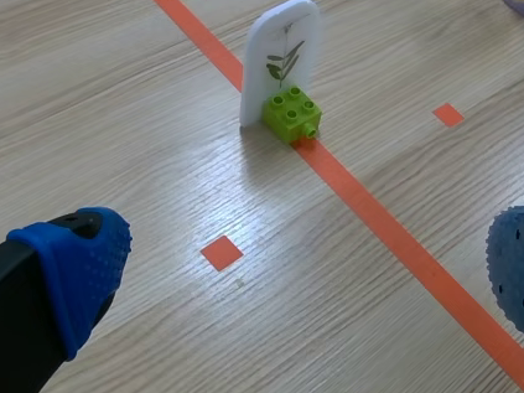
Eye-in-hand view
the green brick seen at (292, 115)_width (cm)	4.1
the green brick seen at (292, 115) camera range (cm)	35.5
